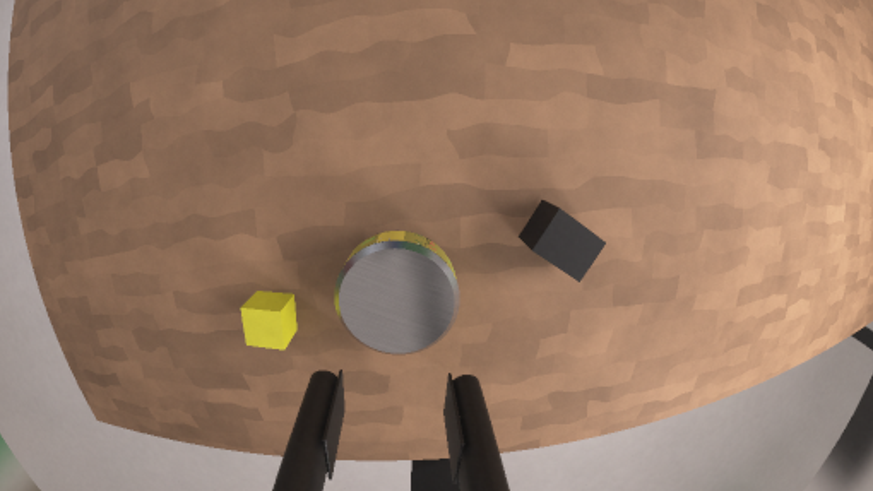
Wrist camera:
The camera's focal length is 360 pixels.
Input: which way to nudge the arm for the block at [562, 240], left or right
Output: Should be right.
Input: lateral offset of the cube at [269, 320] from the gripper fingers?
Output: Looks like 9.4 centimetres left.
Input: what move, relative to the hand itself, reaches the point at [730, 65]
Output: Estimate: 29.6 centimetres right, 19.2 centimetres up and 13.0 centimetres forward.
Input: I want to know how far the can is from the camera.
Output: Depth: 23.5 centimetres.
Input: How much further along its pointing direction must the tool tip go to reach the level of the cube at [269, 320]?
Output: Approx. 11.1 centimetres.
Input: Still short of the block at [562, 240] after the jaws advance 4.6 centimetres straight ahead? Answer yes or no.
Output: Yes
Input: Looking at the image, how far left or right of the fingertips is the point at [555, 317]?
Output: Estimate: 12.7 centimetres right.
